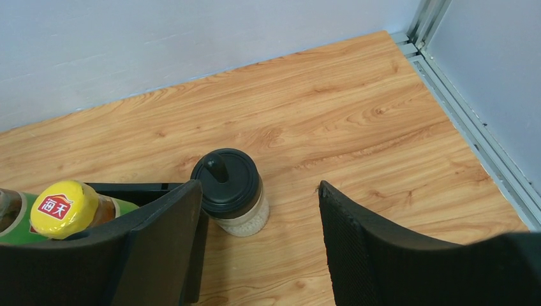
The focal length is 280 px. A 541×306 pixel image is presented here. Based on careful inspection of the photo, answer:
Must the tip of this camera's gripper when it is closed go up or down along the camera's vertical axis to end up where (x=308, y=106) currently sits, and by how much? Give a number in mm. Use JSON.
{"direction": "up", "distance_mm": 86}

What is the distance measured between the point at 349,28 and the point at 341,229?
430 millimetres

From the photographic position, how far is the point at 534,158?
36.0cm

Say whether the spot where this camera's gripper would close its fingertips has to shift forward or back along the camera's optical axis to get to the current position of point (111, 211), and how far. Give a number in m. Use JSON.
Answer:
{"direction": "forward", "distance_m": 0.030}

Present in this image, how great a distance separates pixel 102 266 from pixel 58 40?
0.389m

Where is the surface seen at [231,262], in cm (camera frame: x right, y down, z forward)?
(-4.1, 12.8, 31.4)

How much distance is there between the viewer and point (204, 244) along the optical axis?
1.043 feet

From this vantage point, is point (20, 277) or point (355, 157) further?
point (355, 157)

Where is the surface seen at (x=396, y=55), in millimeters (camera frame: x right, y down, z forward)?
(206, -154, 436)

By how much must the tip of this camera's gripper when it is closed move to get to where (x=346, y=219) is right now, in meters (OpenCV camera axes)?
(0.032, 0.003, -0.058)

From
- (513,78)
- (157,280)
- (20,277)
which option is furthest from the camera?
(513,78)

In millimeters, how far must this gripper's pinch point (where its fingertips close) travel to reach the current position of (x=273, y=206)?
198

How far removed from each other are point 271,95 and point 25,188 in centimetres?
37.4

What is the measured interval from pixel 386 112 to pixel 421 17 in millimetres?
196

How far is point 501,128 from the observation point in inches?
15.54

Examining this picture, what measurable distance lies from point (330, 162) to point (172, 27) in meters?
0.276

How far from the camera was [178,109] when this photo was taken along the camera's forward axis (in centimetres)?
42.3

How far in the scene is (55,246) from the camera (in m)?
0.057

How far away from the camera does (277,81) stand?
16.98 inches

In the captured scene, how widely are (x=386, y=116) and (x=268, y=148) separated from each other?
173 millimetres

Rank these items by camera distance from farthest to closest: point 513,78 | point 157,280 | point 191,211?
point 513,78, point 191,211, point 157,280

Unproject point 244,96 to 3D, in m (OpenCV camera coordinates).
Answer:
(-0.037, -0.084, 0.424)

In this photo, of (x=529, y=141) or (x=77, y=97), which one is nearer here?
(x=529, y=141)

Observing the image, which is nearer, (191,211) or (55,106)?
(191,211)

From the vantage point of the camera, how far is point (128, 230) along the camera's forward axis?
8.1 centimetres

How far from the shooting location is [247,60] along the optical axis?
1.461 feet

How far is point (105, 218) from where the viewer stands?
171 mm
